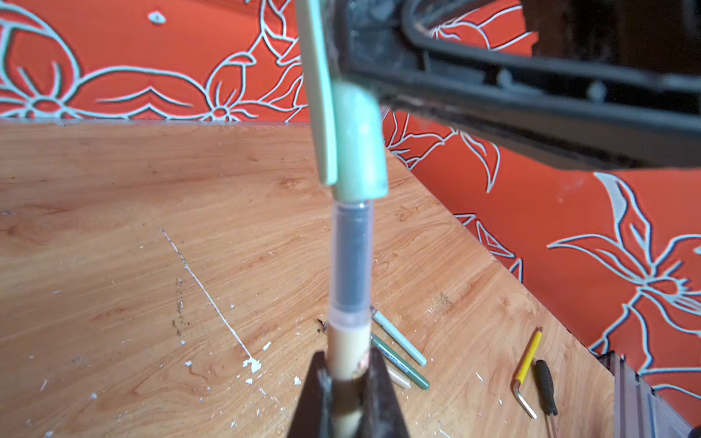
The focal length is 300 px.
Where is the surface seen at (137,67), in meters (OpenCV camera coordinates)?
(-0.302, -0.201, 0.405)

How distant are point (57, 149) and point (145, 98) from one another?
0.471 ft

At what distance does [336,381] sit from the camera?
0.083 meters

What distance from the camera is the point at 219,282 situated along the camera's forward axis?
33.3cm

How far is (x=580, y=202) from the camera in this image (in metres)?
0.624

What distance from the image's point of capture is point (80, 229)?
297 mm

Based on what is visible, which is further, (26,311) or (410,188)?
(410,188)

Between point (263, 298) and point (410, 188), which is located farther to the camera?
point (410, 188)

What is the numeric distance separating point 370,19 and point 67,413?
1.007ft

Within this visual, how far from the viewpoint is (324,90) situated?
6.3 centimetres

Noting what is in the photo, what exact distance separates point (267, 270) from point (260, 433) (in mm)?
155

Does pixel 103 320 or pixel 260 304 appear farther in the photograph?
pixel 260 304

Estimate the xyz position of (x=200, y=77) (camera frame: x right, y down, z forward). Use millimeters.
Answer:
(-246, -217, 471)

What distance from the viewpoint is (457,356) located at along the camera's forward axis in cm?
43.1

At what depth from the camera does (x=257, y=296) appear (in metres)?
0.345

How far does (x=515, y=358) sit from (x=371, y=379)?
0.497m

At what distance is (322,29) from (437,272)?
0.518m

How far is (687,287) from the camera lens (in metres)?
0.558

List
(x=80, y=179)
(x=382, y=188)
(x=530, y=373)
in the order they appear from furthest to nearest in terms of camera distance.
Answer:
(x=530, y=373)
(x=80, y=179)
(x=382, y=188)

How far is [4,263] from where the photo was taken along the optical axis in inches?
9.86

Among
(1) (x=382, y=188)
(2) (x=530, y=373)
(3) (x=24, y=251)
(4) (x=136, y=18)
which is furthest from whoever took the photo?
(2) (x=530, y=373)

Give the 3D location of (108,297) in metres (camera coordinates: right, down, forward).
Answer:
(-0.219, 0.066, 0.273)

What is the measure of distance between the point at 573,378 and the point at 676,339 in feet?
0.805
